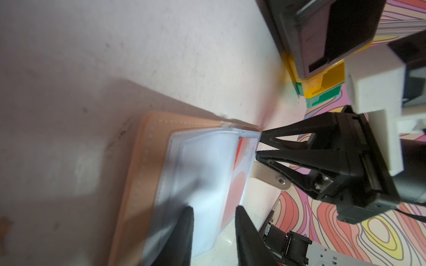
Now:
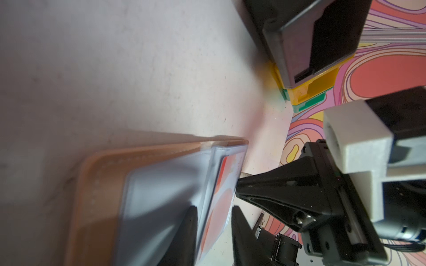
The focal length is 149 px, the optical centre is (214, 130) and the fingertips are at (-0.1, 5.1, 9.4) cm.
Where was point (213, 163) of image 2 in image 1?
[231, 141]
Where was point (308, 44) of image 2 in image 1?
[323, 30]
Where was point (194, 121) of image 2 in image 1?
[215, 101]
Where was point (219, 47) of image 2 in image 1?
[238, 34]
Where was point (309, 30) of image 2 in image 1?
[325, 15]
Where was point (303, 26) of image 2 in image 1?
[319, 10]
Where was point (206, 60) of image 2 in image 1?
[227, 44]
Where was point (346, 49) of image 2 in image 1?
[363, 36]
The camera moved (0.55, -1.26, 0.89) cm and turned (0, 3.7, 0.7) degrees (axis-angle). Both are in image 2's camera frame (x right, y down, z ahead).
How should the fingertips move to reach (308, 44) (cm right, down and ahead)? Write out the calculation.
In image 1: (323, 30)
Lens distortion: small, but non-square pixels can throw off triangulation
Depth by eye ≈ 10.6 cm
Right of the camera ≈ 6.7 cm
Down from the camera ≈ -5.8 cm
From the fingertips = (right, down, depth) - fingertips = (6.7, -5.8, 10.6) - (-0.1, 5.1, 9.4) = (6.8, -10.9, 1.2) cm
Would closing now pinch that exact spot? no
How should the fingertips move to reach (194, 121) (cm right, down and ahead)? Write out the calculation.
In image 1: (215, 101)
Lens distortion: small, but non-square pixels can throw off triangulation
Depth by eye ≈ 8.4 cm
Right of the camera = (x - centre x) * depth / focal length = (194 - 214) * 8.4 / 149 = -1.1 cm
Down from the camera = (y - centre y) * depth / focal length = (121 - 130) * 8.4 / 149 = -0.5 cm
From the fingertips = (right, down, depth) - fingertips = (-1.1, -0.5, 8.4) - (-0.1, 5.1, 9.4) = (-1.0, -5.6, -1.0) cm
Would closing now pinch that exact spot? no
